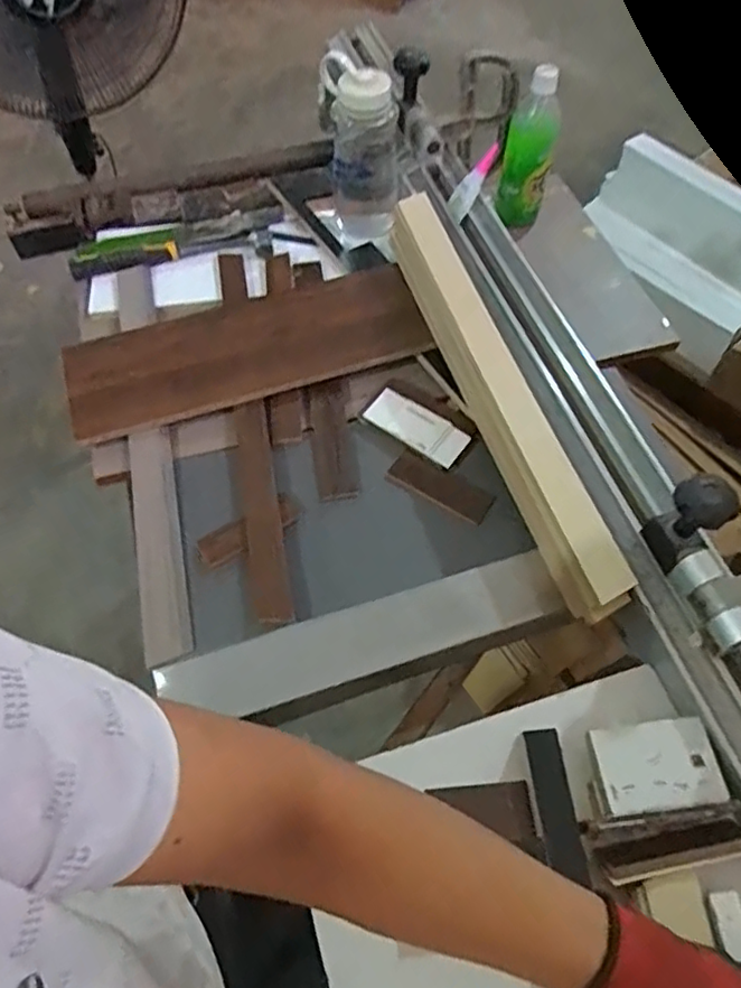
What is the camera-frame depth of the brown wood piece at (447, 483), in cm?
75.0
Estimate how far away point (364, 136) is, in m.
0.827
